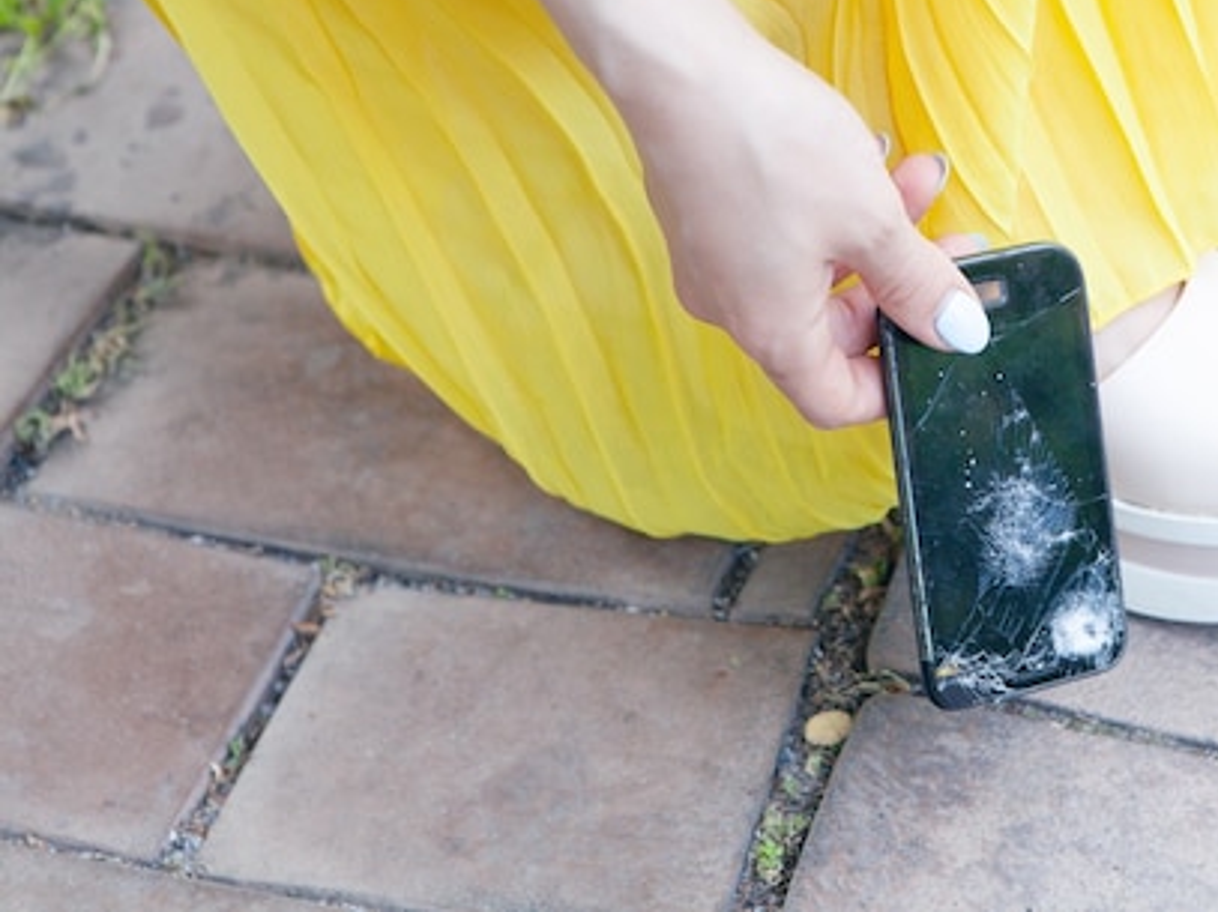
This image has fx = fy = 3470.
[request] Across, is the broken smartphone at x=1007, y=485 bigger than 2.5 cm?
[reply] Yes
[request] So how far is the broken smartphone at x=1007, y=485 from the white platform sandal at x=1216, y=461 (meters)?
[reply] ~0.084 m
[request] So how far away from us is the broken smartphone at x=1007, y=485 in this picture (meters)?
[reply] ~1.066 m
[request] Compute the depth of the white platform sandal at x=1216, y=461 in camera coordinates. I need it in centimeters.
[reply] ~111.4 cm
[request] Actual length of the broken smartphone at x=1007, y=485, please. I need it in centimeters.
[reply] ~13.6 cm
